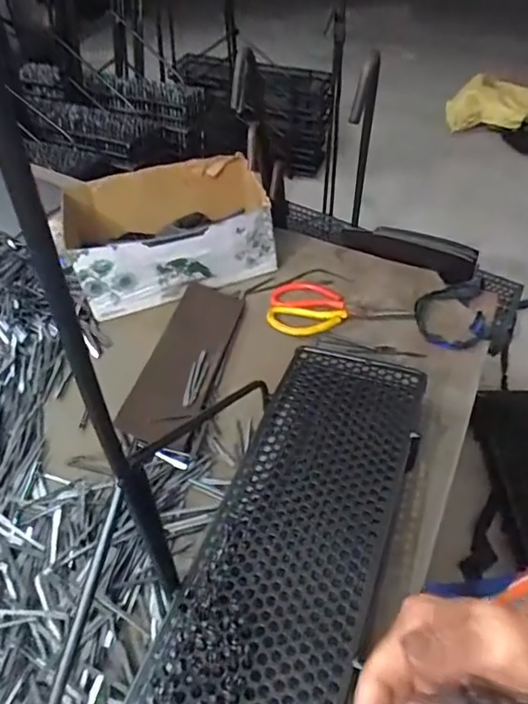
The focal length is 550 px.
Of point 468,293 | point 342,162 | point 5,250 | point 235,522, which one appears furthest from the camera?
point 342,162

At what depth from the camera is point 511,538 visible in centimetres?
105.1

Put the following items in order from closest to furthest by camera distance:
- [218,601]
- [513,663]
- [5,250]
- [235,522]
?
1. [513,663]
2. [218,601]
3. [235,522]
4. [5,250]

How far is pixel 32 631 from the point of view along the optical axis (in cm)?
47.2

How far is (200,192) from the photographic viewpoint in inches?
35.67

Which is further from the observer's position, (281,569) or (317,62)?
(317,62)

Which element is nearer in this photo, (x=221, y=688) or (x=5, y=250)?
(x=221, y=688)

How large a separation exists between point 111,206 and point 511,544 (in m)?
0.953

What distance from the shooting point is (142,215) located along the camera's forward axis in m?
0.900

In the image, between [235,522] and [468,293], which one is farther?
[468,293]

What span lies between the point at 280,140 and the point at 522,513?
172.4cm

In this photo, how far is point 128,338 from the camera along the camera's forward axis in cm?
77.0

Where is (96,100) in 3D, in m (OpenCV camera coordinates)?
(-0.476, -0.713, 1.547)

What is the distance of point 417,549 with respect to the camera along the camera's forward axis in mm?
513

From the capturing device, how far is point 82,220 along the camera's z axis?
863mm

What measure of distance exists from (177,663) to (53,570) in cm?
17.9

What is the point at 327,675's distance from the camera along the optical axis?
0.385m

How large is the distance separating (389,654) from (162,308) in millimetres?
606

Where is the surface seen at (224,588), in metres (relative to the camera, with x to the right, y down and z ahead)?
(-0.031, 0.187, 0.431)

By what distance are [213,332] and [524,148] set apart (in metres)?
1.799

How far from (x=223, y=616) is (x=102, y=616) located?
0.432 feet

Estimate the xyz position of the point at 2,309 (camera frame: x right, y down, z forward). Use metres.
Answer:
(-0.376, -0.061, 0.784)

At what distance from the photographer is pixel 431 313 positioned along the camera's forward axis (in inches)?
29.29
